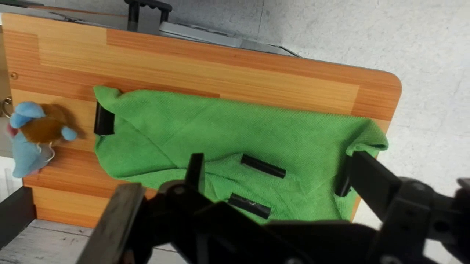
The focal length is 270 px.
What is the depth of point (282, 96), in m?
0.279
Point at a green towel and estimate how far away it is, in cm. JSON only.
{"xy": [172, 125], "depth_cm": 29.0}
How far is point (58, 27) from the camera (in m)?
0.279
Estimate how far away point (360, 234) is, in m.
0.090
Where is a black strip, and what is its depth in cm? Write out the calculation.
Location: (253, 162)
Edge pixels: (241, 158), (284, 174)
Size in the image = √((284 - 241)² + (174 - 158)²) = 46 px
True size ≈ 4.8 cm
Depth = focal length × true size / size in the image = 270 × 4.8 / 46 = 28.2 cm
